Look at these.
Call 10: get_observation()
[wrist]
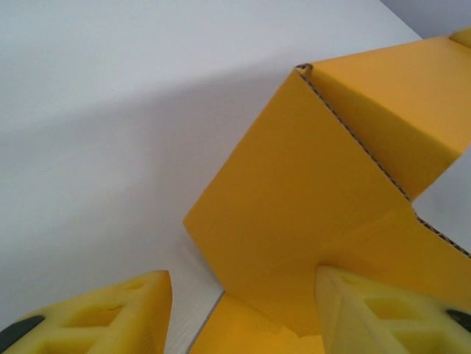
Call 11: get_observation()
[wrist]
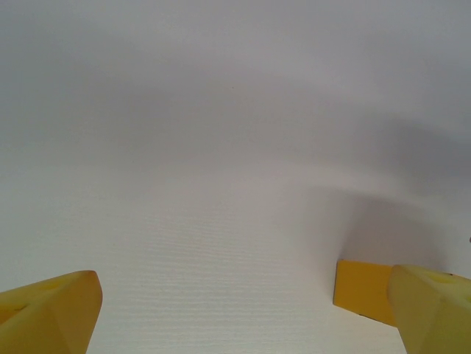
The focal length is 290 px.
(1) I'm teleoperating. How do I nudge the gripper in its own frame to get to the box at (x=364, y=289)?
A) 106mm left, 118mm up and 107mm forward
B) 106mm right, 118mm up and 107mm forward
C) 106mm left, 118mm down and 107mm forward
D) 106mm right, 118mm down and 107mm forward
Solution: D)
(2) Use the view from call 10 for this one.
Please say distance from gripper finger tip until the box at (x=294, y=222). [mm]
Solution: 27mm
